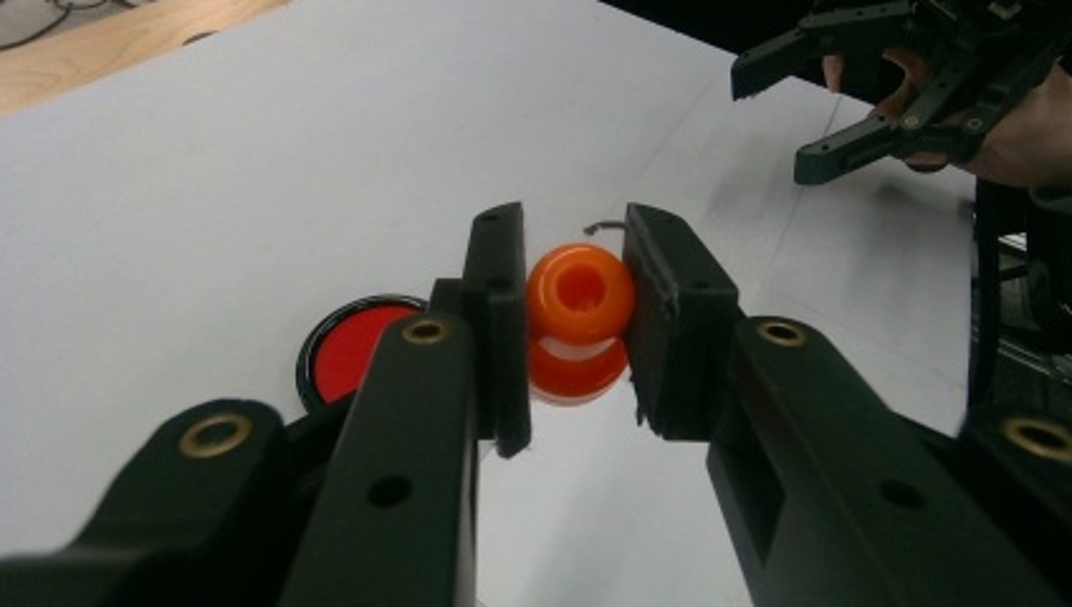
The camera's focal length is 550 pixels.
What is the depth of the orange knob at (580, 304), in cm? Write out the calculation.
Real span ≈ 3.2 cm
Edge pixels: (580, 244), (580, 403)
Apparent span = 403 - 244 = 159 px
Distance from the camera = focal length × real span / apparent span = 550 × 3.2 / 159 = 11.1 cm
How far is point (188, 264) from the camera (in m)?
0.249
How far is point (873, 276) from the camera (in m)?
0.311
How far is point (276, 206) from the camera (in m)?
0.279
